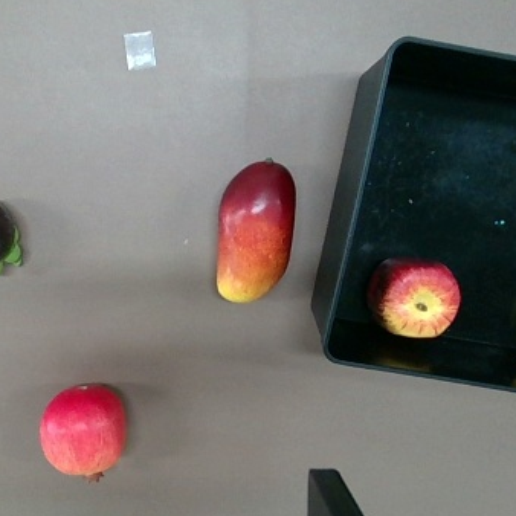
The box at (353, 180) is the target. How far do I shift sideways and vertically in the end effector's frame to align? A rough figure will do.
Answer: Right: 15 cm, up: 10 cm.
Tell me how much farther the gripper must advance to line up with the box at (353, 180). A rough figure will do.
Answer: 29 cm.
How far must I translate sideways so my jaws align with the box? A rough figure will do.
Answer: Right: 15 cm.
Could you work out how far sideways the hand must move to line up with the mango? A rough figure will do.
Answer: Right: 8 cm.
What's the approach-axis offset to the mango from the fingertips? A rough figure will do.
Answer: 32 cm.
